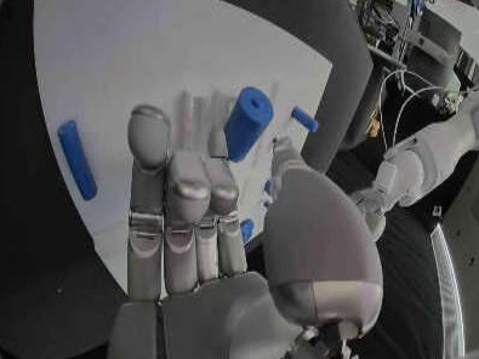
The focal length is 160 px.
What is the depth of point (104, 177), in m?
0.11
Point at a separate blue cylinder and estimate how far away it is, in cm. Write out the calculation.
Pixel: (252, 113)
Edge pixels: (229, 117), (261, 133)
Span in pixels = √((261 − 229)² + (133 − 117)²) = 36 px
True span ≈ 3.0 cm
Depth = focal length × true span ÷ span in pixels = 160 × 3.0 ÷ 36 = 13.3 cm
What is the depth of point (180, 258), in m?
0.09
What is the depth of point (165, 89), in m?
0.11
